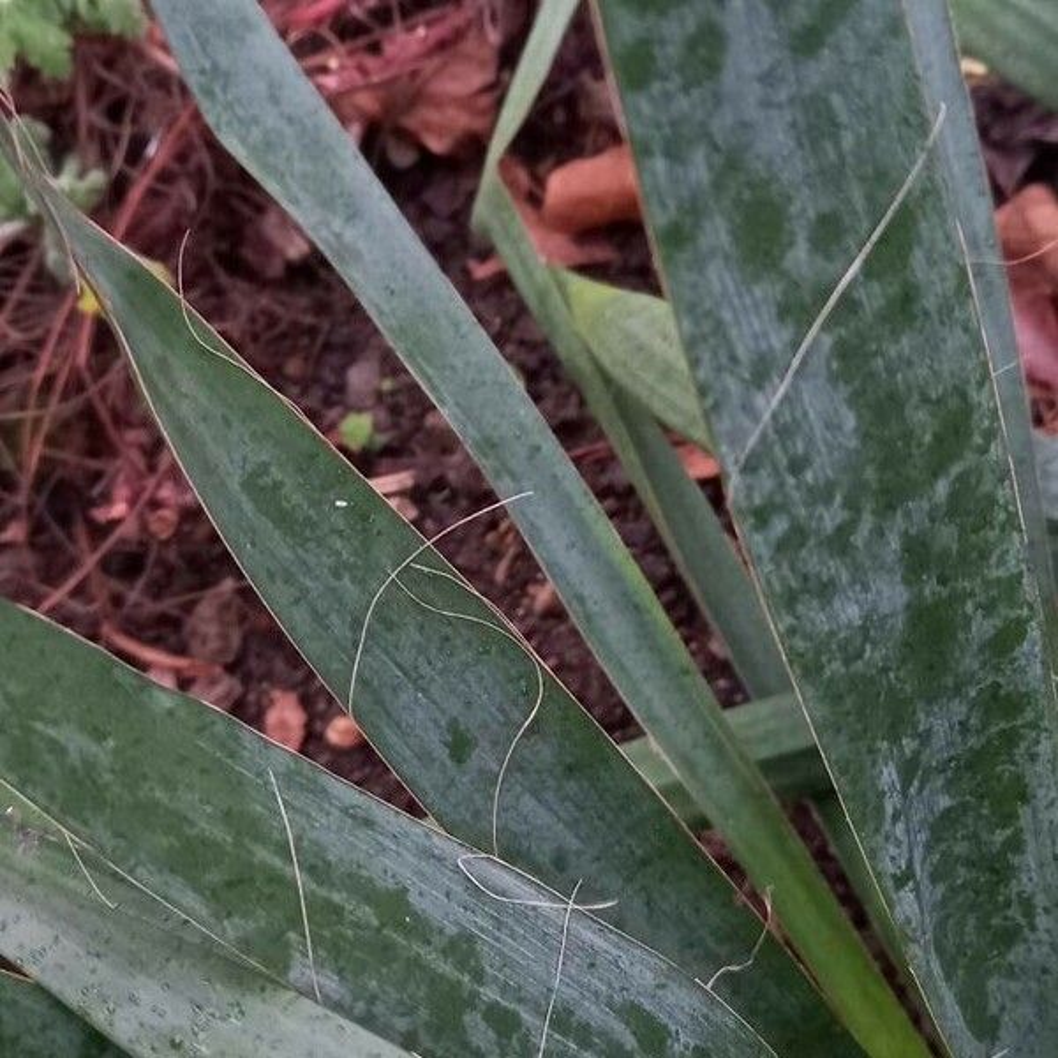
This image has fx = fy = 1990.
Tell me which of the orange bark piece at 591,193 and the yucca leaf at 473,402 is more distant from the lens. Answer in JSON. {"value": "orange bark piece"}
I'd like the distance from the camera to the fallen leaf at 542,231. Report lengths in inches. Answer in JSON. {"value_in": 18.1}
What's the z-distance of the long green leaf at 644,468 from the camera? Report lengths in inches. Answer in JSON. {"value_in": 13.6}
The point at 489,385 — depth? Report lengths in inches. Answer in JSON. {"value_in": 11.6}
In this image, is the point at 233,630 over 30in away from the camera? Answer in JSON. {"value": false}
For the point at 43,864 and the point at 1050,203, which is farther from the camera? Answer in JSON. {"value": "point at 1050,203"}
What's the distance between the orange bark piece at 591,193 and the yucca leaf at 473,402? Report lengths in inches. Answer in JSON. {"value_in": 6.4}
